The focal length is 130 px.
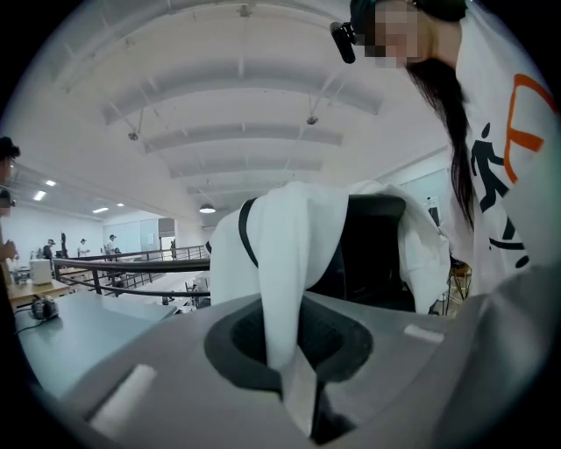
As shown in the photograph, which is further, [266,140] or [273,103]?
[266,140]

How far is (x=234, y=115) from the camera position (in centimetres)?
226.1

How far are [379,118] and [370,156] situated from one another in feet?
3.075

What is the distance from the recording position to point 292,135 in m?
3.104

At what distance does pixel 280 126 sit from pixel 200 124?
74.57 inches

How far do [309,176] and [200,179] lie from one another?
4.411 m

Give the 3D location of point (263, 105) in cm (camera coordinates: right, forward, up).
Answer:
(-38.3, 212.0, 243.5)

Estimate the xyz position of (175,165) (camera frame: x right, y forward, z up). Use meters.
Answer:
(-3.440, 3.376, 1.960)

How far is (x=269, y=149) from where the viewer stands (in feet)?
11.781

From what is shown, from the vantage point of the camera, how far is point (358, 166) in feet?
10.402

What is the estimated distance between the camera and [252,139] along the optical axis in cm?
308.7

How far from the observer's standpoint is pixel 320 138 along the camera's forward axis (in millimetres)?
3234

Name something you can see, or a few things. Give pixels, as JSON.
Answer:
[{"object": "white garment", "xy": [288, 288]}]

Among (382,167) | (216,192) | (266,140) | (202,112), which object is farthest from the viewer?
(216,192)

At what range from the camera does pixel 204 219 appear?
21.310 feet

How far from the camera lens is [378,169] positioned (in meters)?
2.581

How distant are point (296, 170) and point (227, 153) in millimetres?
2575

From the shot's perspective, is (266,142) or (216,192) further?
(216,192)
